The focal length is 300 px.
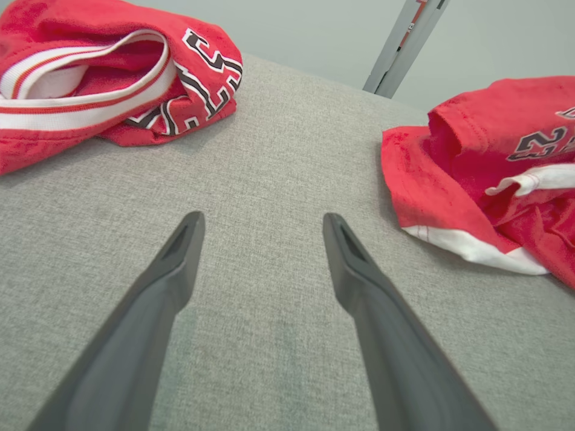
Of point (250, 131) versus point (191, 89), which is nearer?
point (191, 89)

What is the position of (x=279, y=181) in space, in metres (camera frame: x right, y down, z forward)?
(-0.006, -0.025, 0.213)

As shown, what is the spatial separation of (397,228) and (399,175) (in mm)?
41

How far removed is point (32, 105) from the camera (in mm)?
139

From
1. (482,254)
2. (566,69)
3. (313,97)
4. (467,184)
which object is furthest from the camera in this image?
(566,69)

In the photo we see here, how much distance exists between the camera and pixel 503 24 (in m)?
0.610

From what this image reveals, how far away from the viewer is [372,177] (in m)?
0.251

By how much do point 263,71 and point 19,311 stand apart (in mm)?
325

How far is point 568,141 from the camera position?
218 millimetres

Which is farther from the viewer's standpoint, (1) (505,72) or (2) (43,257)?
(1) (505,72)

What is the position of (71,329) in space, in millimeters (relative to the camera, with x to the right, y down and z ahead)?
(-94, 50, 119)

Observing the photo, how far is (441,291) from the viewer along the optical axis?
0.196 meters

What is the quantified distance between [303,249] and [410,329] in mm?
115

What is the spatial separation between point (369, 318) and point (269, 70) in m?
0.346

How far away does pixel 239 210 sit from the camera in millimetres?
185

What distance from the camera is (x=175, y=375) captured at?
0.124 m

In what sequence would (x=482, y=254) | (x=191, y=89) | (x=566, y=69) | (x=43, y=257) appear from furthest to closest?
(x=566, y=69), (x=482, y=254), (x=191, y=89), (x=43, y=257)

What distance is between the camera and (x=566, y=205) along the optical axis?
0.765ft

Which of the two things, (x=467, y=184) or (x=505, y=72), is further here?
(x=505, y=72)

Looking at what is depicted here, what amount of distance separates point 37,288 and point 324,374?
0.139 meters

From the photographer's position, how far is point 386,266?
194mm

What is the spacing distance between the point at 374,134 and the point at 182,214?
0.216 metres

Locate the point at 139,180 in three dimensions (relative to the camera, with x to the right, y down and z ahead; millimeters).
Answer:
(-91, -22, 174)
